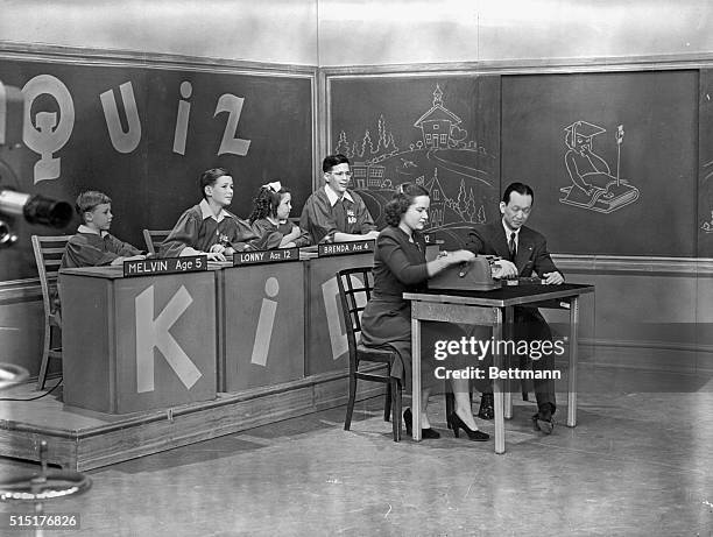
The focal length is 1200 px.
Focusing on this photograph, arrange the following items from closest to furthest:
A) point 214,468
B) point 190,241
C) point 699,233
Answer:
point 214,468 < point 190,241 < point 699,233

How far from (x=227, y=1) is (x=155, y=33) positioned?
0.69 meters

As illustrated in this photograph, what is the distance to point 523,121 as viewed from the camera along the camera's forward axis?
8266 mm

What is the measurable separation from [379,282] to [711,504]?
201 cm

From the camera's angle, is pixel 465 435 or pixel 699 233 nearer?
pixel 465 435

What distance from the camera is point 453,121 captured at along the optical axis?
812cm

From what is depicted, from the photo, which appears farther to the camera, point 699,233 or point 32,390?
point 699,233

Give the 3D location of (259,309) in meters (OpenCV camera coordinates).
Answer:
(-0.53, 0.22, 6.54)

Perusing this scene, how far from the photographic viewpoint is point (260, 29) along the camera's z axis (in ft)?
24.9

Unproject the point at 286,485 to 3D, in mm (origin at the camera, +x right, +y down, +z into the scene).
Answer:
(-309, 951, 5285)

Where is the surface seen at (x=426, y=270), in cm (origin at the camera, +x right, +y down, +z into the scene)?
(34, 1, 588)

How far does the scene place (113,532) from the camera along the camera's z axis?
4.61m

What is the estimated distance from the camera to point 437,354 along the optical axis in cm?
602

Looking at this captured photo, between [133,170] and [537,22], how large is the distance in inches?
118

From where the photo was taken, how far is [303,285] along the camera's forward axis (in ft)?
22.3

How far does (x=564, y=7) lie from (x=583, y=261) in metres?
1.71

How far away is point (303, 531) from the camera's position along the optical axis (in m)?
4.62

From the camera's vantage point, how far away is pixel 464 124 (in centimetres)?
812

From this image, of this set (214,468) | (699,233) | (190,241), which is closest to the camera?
(214,468)

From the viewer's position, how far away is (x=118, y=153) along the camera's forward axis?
6867 mm

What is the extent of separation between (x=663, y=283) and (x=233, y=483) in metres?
3.85

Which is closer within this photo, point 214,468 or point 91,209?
point 214,468

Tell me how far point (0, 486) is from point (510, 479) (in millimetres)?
3442
